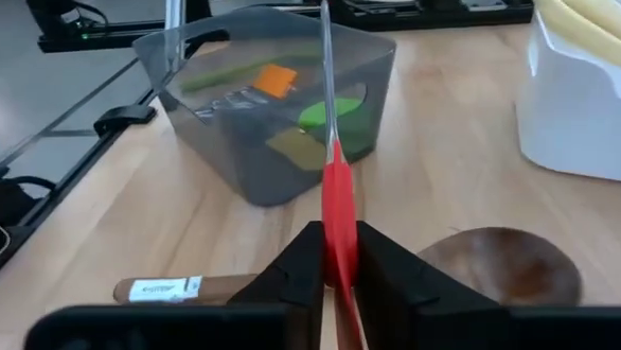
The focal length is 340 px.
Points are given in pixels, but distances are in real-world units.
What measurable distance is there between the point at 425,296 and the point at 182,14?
50.0 centimetres

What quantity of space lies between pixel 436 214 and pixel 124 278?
0.20 meters

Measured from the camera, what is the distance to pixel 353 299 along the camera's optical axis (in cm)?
8.7

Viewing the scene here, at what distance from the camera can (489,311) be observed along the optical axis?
0.04 meters

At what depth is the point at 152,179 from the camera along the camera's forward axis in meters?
0.27

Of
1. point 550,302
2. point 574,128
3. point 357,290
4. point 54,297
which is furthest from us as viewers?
point 574,128

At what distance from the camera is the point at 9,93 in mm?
1940

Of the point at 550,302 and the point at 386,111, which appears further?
the point at 386,111

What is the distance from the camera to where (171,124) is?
1.106 feet

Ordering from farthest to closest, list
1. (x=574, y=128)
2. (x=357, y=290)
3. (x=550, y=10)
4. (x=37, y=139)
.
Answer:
(x=37, y=139)
(x=550, y=10)
(x=574, y=128)
(x=357, y=290)

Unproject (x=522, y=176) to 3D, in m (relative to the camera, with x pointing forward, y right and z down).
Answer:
(0.244, 0.150, 0.001)

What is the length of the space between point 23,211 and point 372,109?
26.5 centimetres

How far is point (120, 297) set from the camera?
18.3 centimetres

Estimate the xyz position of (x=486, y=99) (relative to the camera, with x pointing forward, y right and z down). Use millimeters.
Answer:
(330, 168, -72)

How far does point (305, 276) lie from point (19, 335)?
198 mm

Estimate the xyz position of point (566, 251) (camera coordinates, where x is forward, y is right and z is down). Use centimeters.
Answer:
(19.3, 14.3, 4.3)

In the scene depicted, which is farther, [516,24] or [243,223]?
[516,24]

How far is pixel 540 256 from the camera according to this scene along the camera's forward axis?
0.523 ft

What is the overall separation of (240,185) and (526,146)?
0.21m

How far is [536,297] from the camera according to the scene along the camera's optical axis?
0.15m

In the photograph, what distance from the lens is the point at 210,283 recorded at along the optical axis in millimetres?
184

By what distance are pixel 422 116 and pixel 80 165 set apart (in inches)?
12.08

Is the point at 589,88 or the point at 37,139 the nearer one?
the point at 589,88
